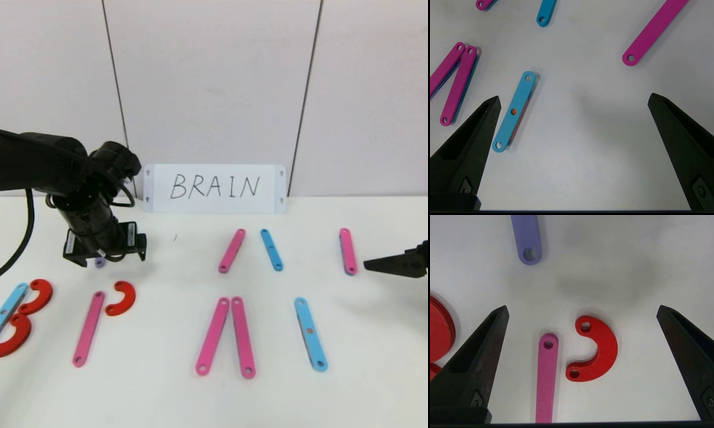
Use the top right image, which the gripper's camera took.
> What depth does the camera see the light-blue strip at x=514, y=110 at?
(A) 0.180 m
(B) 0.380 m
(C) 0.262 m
C
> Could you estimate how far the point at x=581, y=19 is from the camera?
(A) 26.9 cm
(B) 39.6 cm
A
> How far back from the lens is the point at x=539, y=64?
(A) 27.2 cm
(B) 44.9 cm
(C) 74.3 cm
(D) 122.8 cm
A
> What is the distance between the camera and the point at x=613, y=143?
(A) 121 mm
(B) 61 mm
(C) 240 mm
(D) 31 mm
C
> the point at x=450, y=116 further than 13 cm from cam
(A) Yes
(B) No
A
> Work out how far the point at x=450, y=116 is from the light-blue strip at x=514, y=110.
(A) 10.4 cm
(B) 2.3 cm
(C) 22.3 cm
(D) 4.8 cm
A
